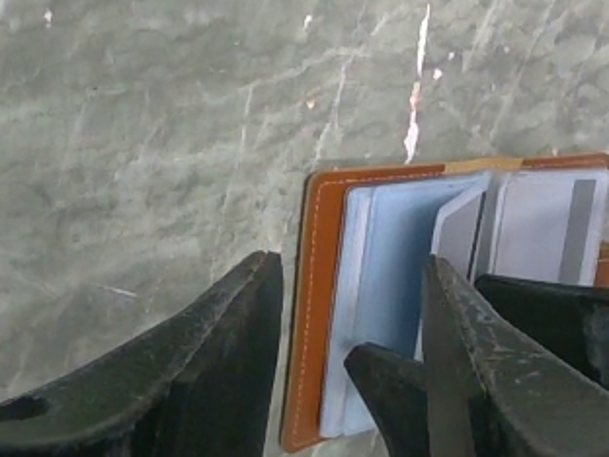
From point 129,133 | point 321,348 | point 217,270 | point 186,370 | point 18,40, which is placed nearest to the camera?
point 186,370

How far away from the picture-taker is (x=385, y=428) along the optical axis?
244mm

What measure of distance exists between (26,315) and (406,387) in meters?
0.11

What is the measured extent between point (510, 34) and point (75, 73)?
0.16m

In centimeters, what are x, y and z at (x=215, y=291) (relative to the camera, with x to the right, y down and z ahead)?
(-1.4, 1.0, 12.6)

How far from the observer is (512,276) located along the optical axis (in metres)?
0.30

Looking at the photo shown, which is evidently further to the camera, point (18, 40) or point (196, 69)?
point (196, 69)

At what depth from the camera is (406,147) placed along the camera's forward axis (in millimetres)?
270

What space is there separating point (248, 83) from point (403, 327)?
110 millimetres

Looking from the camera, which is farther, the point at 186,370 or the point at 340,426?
the point at 340,426

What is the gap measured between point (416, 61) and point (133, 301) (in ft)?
0.40

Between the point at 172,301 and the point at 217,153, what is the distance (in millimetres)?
47

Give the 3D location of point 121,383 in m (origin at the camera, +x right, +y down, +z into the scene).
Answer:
(-0.020, 0.017, 0.089)

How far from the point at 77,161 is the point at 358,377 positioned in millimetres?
110

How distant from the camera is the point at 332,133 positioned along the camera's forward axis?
0.819 ft

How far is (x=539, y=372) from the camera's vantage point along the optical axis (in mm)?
89

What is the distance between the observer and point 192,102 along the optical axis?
219mm

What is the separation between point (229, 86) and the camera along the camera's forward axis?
8.83 inches

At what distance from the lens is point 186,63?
8.45 inches

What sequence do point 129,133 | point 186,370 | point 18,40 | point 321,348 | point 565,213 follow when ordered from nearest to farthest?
point 186,370 < point 18,40 < point 129,133 < point 321,348 < point 565,213

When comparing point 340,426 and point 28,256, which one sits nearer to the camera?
point 28,256

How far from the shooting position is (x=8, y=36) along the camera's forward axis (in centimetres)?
18.8

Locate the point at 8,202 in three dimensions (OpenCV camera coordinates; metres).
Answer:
(-0.074, -0.007, 0.201)
